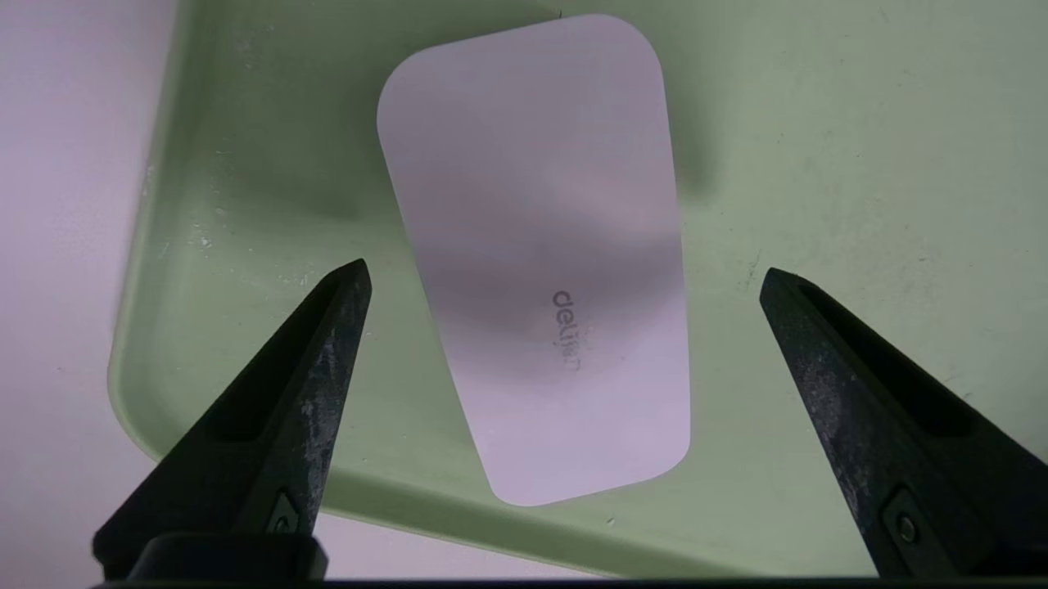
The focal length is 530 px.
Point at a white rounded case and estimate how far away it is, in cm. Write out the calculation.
Position in the image: (532, 246)
Opposite edges: (424, 290), (680, 233)
Size in the image = √((680 - 424)² + (290 - 233)²) = 262 px
Actual size ≈ 6.1 cm
Depth = focal length · actual size / size in the image = 530 · 6.1 / 262 = 12.3 cm
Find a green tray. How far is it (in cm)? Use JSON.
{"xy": [819, 164], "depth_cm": 15.2}
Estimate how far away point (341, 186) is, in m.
0.136
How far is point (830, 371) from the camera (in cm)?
9.5
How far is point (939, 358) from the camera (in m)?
0.190
